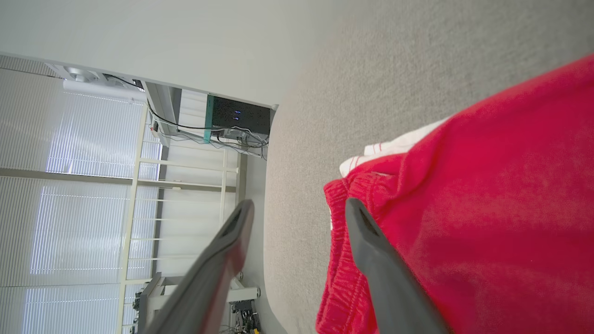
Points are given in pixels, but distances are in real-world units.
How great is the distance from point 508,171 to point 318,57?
313 mm

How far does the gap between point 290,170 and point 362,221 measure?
301 millimetres

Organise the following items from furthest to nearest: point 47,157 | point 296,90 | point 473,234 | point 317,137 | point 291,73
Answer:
point 47,157, point 291,73, point 296,90, point 317,137, point 473,234

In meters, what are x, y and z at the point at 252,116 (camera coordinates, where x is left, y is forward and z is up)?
(0.323, 1.689, 0.518)

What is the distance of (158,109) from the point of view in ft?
3.970

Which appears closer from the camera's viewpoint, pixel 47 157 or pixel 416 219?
pixel 416 219

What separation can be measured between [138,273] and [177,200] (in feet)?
2.758

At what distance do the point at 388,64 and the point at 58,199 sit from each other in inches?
121.92

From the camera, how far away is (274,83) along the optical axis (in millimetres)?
870

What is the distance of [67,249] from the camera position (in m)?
2.155

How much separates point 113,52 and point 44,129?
2.299m

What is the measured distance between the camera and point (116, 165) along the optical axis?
2.323m

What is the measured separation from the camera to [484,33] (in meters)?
0.114

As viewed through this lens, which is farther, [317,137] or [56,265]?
[56,265]

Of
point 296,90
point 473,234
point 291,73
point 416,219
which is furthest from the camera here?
point 291,73

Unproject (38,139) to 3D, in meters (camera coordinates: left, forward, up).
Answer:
(2.476, 2.087, 0.452)

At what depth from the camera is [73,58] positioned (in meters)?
0.727

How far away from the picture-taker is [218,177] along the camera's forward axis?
2.708 meters

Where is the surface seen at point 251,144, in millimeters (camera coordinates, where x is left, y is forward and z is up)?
(338, 1748, 318)

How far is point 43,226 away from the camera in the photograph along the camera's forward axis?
6.855 feet

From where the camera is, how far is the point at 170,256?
98.08 inches

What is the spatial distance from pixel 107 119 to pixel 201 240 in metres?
1.597
